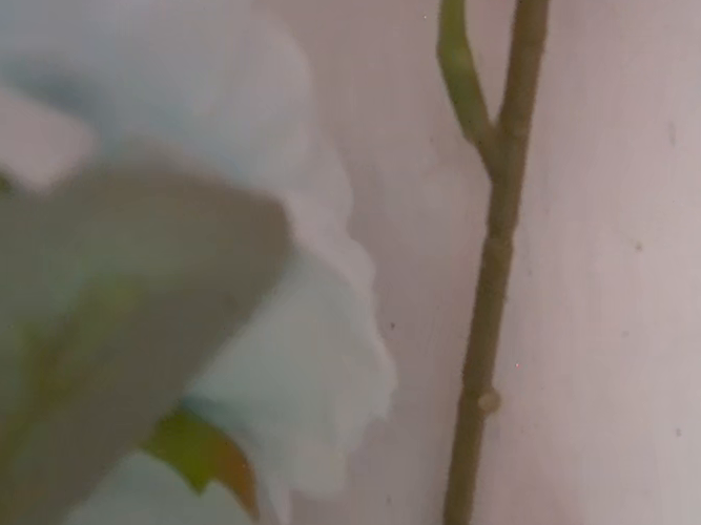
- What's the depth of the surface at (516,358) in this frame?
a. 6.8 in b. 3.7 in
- b. 3.7 in
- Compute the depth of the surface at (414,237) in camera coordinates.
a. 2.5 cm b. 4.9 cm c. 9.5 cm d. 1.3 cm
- c. 9.5 cm
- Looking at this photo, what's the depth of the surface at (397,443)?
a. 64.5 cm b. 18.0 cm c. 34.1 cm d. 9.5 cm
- d. 9.5 cm
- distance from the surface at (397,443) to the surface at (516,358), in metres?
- 0.020 m
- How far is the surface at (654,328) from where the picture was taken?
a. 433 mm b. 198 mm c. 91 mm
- c. 91 mm
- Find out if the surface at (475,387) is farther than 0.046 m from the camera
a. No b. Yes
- b. Yes
